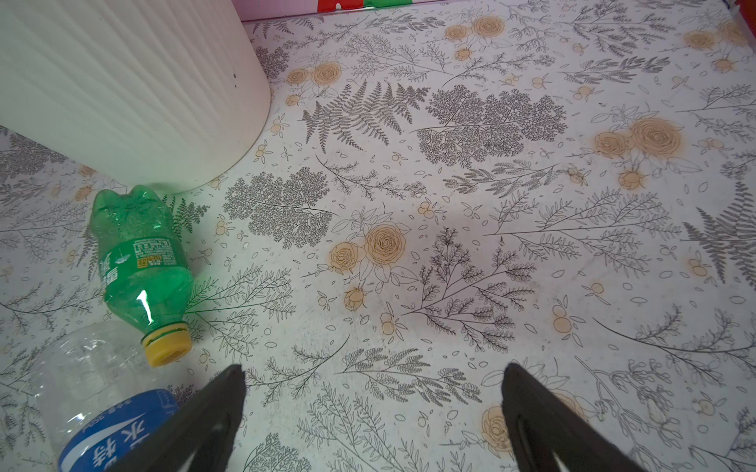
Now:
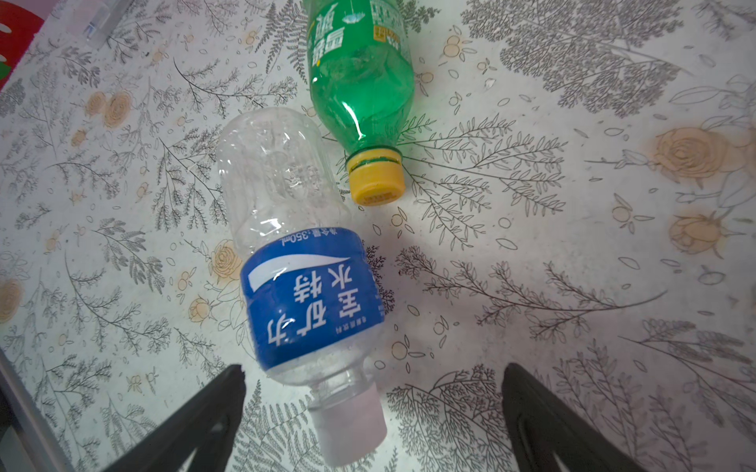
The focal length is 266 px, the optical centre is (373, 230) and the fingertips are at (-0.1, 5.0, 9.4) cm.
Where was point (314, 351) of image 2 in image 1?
out of view
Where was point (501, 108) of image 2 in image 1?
[254, 259]
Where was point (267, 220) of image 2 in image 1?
[73, 417]
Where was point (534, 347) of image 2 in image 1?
[296, 404]
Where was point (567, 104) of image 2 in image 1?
[287, 246]
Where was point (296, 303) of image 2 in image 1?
[95, 468]
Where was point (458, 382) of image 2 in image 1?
[258, 454]
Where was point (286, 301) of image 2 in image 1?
[87, 470]
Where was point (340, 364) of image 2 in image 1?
out of view
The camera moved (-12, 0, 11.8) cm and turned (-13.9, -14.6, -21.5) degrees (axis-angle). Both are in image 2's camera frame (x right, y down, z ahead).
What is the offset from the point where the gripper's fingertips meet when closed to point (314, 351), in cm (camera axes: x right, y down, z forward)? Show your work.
Same point in image 1: out of view, so can't triangulate
Depth ≈ 10.3 cm
Right of the camera ≈ -2.3 cm
Down from the camera ≈ 4.4 cm
From the fingertips = (right, down, depth) − fingertips = (-2.3, 4.4, 10.3) − (-0.1, 5.0, 9.4) = (-2.2, -0.6, 0.9) cm
Would the fingertips close on that exact spot? maybe
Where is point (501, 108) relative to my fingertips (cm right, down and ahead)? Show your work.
Same point in image 1: (254, 259)
Lens distortion: small
With the camera's turn undone = (254, 259) rotated by (13.9, 14.6, 21.5) degrees = (335, 164)
Disparity in x = 335 − 501 = -166 px
Pixels from centre = 335 − 373 = -38 px
Depth = (focal length × move right − pixels from centre × move ahead) ÷ disparity = (266 × (-12) − (-38) × 11.8) ÷ (-166) = (-3192 − (-448.4)) ÷ (-166) = -2743.6 ÷ (-166) = 16.5 cm
Right of the camera ≈ 8.0 cm
Down from the camera ≈ -7.1 cm
From the fingertips = (right, down, depth) − fingertips = (8.0, -7.1, 16.5) − (-0.1, 5.0, 9.4) = (8.1, -12.1, 7.1) cm
Would the fingertips close on that exact spot? no
